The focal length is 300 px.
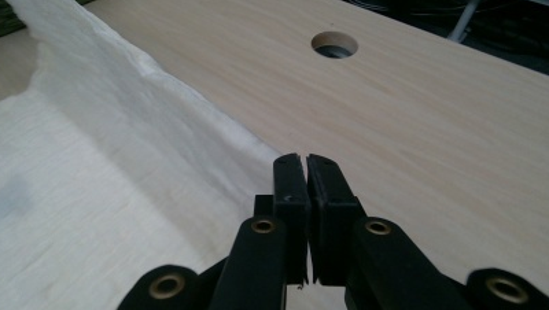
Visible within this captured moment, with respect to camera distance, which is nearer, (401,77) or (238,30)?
(401,77)

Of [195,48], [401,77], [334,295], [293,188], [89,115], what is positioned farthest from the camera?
[195,48]

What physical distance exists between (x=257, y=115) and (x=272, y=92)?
0.102 feet

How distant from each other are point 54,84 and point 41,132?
6.1 centimetres

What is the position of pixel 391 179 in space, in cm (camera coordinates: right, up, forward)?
(8.6, -1.8, 21.8)

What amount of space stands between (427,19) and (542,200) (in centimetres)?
166.2

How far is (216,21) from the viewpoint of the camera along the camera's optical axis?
0.342 meters

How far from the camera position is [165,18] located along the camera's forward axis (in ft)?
1.138

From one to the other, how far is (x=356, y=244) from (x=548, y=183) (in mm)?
230

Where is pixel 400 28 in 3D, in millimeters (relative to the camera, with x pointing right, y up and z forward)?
(139, 141, 330)

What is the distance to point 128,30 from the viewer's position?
0.333 metres

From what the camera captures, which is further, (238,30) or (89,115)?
(238,30)

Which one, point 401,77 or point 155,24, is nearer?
point 401,77

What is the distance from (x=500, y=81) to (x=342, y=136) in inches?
6.62

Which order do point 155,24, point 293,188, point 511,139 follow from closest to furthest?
1. point 293,188
2. point 511,139
3. point 155,24

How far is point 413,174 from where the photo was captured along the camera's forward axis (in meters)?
0.220

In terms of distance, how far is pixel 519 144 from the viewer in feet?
0.767

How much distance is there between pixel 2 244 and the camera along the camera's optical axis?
0.193 meters

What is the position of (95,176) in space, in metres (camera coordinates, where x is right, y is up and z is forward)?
(-0.135, -0.016, 0.223)

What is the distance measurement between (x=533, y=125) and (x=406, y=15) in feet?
4.687

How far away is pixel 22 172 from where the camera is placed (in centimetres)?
22.6

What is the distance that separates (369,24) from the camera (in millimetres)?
336

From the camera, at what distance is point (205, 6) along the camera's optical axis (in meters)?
0.362
